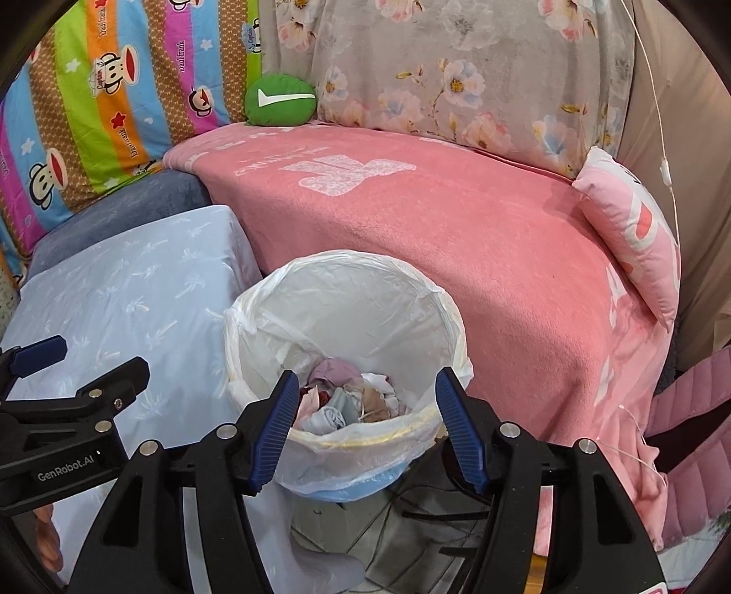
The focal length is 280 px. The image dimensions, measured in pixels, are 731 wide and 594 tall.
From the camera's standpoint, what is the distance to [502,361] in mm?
321

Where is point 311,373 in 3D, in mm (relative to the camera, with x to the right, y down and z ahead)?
(-90, 106, 441)

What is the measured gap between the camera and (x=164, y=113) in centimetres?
70.2

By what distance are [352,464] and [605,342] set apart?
1.090 ft

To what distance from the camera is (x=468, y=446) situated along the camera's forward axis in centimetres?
7.6

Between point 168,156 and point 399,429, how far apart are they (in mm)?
1273

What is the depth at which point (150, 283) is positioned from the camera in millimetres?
331

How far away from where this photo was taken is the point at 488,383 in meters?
0.35

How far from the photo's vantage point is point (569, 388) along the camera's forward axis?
26.6cm

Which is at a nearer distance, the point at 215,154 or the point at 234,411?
the point at 234,411

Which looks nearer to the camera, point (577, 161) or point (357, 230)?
point (357, 230)

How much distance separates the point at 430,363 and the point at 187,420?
0.28m

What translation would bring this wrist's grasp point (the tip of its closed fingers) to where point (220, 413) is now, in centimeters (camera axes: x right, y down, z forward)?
(-12.9, 5.6, 8.2)

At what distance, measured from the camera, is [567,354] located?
26.0 cm

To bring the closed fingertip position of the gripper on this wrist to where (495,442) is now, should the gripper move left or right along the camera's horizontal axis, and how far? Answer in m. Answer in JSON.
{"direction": "right", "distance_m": 0.037}

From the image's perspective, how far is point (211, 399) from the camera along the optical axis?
0.22m

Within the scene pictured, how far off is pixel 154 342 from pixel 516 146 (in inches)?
39.01

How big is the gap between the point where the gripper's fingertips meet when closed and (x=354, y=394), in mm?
302

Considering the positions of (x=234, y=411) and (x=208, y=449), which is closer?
(x=208, y=449)

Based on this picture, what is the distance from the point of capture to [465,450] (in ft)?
0.25

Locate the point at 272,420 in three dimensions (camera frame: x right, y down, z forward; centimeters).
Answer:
(-3.1, 3.7, 8.5)

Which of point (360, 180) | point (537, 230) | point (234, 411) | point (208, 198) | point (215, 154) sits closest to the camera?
point (234, 411)

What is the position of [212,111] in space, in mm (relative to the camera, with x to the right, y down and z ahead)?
(-682, -859, 882)

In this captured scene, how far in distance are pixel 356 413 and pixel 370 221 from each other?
27.3cm

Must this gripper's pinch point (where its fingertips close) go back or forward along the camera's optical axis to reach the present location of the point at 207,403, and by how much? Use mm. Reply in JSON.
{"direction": "forward", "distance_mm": 87}

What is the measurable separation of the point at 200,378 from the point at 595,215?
2.190ft

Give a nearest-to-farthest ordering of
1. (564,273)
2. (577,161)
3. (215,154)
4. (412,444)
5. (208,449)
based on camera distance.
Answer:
(208,449) → (412,444) → (564,273) → (577,161) → (215,154)
